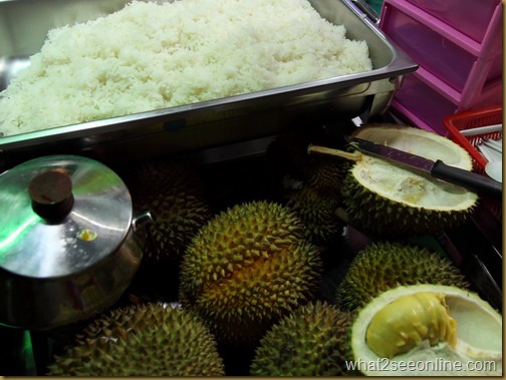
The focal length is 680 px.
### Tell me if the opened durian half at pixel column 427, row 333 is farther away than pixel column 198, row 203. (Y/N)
N

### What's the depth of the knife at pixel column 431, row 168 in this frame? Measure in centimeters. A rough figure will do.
About 86 cm from the camera.

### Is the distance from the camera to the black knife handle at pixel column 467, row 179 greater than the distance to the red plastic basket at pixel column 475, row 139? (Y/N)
N

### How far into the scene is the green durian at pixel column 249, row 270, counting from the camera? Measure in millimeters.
That's 789 mm.

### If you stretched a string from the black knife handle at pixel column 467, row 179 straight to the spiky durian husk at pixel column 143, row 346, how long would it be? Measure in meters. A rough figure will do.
Close to 0.43 m.

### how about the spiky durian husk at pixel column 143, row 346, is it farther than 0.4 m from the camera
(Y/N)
Y

